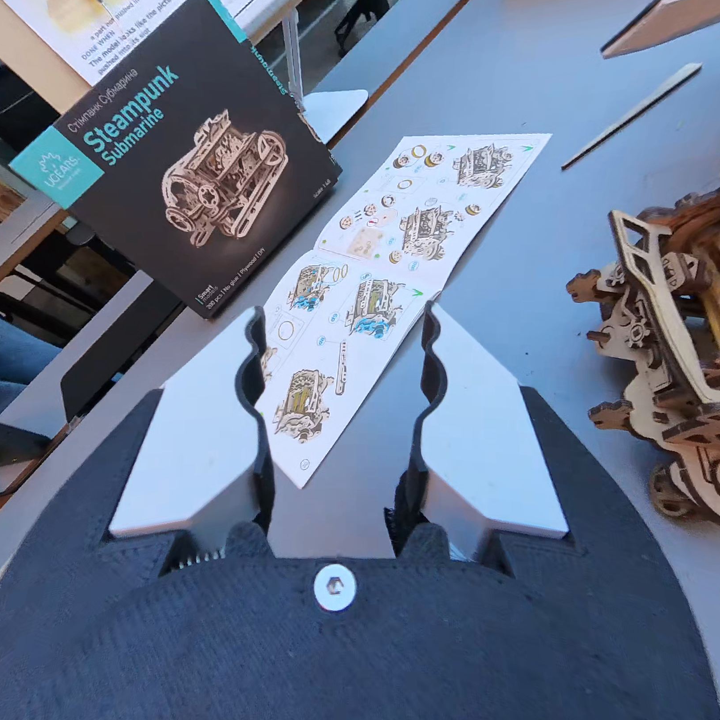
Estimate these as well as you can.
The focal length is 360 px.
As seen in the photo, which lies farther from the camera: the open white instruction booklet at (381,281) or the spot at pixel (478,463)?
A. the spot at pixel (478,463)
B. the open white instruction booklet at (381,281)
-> B. the open white instruction booklet at (381,281)
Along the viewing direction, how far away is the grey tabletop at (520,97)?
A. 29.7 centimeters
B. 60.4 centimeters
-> A. 29.7 centimeters
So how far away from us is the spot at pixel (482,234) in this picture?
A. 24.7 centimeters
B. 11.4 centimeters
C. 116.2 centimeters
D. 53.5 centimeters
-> A. 24.7 centimeters
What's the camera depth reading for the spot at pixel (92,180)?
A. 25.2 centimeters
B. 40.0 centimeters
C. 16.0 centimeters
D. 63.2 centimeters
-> A. 25.2 centimeters
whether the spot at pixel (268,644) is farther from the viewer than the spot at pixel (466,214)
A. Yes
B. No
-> B. No
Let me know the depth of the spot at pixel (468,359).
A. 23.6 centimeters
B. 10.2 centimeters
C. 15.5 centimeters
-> B. 10.2 centimeters
